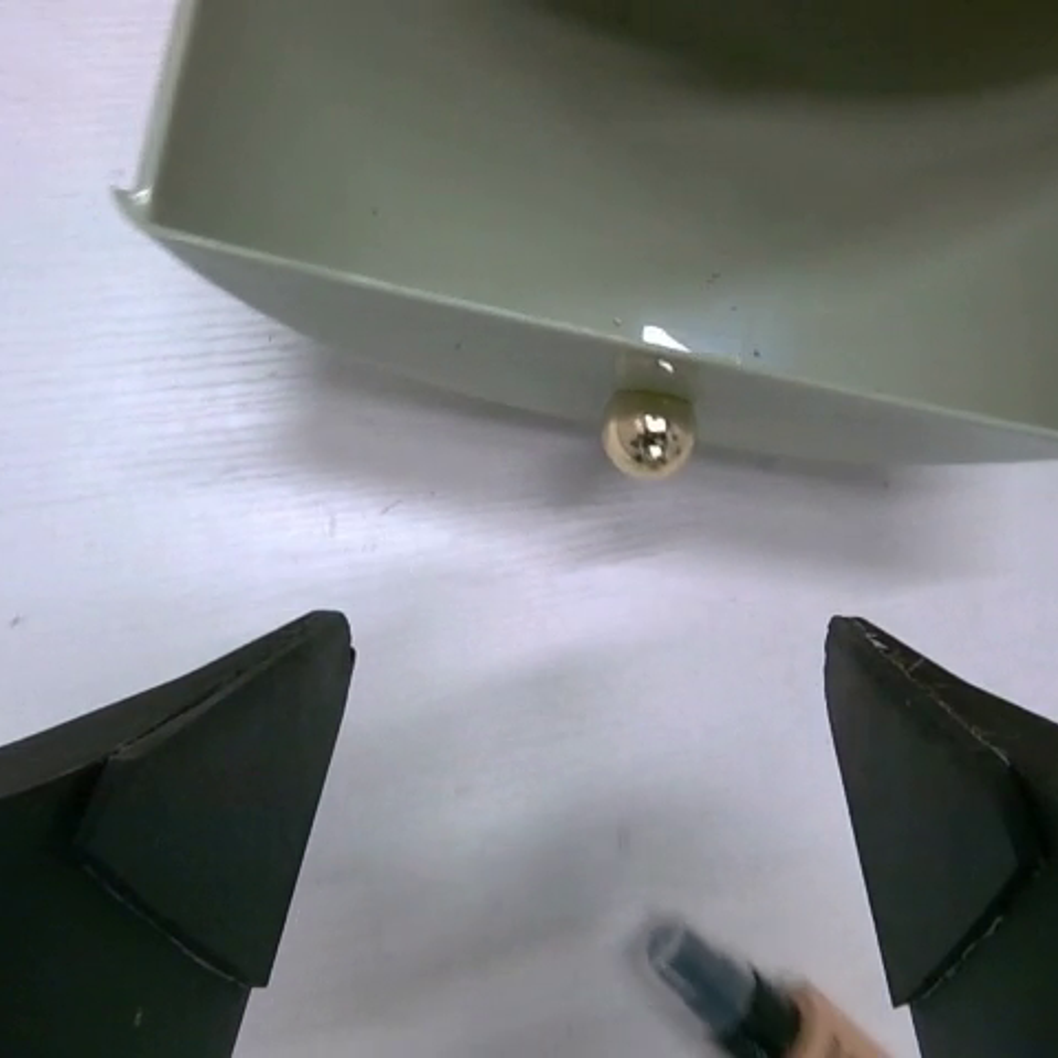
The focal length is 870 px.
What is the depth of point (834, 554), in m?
0.28
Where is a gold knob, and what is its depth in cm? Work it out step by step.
Position in the image: (646, 435)
Opposite edges: (602, 435), (693, 435)
Size in the image = 693 - 602 = 91 px
Physical size ≈ 2.1 cm
Distance = focal length × physical size / size in the image = 870 × 2.1 / 91 = 20.1 cm
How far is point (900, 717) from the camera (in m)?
0.11
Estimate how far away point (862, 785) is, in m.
0.13
